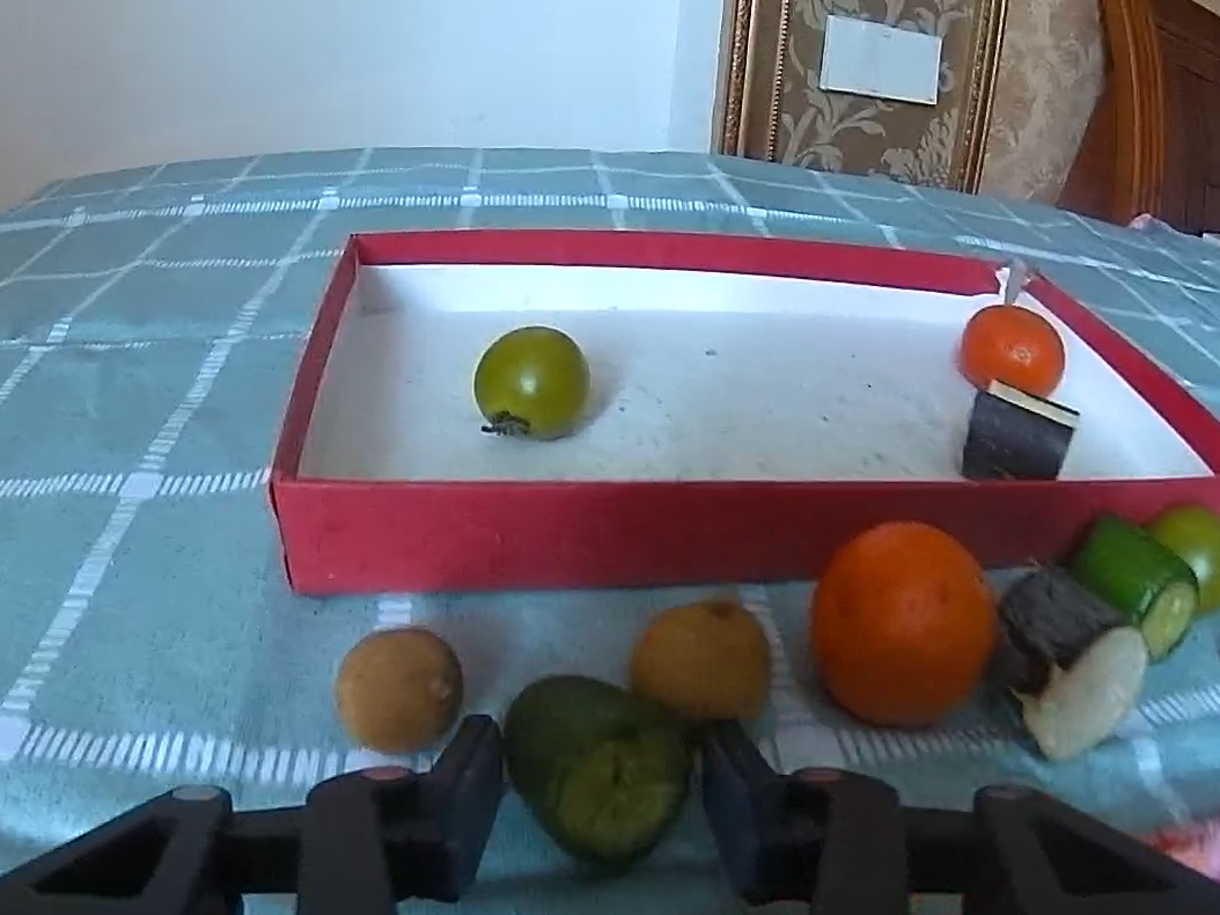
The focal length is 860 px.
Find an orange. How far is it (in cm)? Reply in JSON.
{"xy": [901, 600], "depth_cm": 16.4}
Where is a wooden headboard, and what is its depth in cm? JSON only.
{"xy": [1209, 134], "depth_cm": 102.0}
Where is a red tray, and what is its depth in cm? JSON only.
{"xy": [778, 401], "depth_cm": 30.2}
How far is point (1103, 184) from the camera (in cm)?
101.7
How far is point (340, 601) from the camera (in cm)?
20.3
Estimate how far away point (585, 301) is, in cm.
35.1
